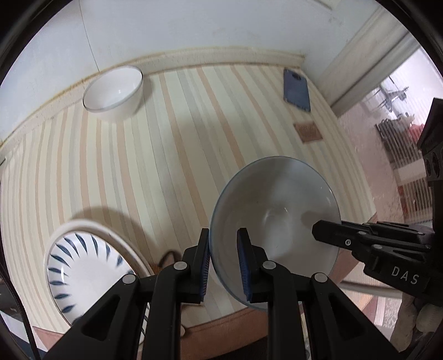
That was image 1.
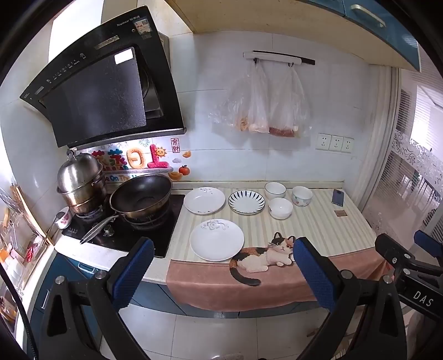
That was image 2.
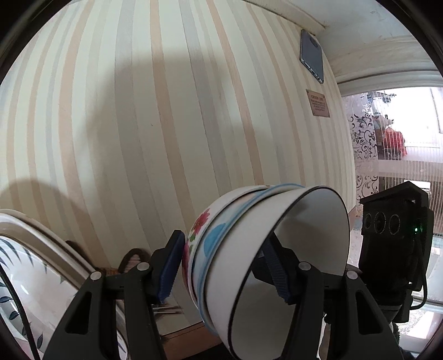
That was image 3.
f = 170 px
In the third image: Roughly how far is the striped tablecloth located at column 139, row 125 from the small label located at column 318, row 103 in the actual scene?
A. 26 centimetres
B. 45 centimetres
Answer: A
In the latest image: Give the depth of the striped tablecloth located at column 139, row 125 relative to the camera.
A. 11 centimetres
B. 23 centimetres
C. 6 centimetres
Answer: A
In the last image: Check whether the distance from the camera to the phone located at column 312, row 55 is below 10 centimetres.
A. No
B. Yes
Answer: A
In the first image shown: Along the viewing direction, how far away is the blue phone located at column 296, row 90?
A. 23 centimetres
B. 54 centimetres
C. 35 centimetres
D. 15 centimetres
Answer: C
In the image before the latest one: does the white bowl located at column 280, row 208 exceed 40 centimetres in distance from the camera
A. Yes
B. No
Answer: A
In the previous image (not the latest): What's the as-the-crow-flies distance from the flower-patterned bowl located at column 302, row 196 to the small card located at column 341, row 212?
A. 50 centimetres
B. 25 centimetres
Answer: B
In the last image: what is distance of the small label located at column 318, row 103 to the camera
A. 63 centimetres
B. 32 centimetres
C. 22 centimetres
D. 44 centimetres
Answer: C
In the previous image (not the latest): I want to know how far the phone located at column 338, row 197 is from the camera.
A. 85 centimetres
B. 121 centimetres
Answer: A
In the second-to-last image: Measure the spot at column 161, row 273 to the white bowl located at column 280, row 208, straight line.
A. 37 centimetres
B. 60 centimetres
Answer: B
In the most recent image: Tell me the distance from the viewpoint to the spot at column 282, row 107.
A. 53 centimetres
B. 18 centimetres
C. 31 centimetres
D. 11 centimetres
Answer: B
